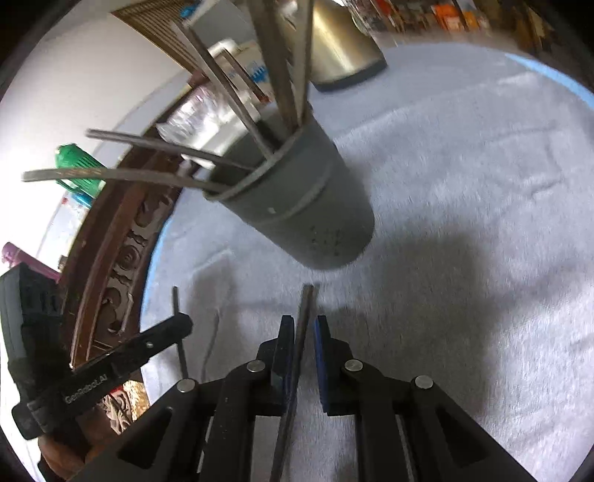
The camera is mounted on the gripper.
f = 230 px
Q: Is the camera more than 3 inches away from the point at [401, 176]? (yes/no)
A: Yes
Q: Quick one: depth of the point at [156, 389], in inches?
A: 9.6 inches or so.
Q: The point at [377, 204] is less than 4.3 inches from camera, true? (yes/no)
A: No
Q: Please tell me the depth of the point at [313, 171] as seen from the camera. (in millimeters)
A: 109 millimeters, roughly.
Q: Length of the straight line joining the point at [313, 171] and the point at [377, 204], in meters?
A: It's about 0.088 meters.
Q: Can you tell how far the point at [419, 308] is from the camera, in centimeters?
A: The camera is 12.5 centimeters from the point at [419, 308].
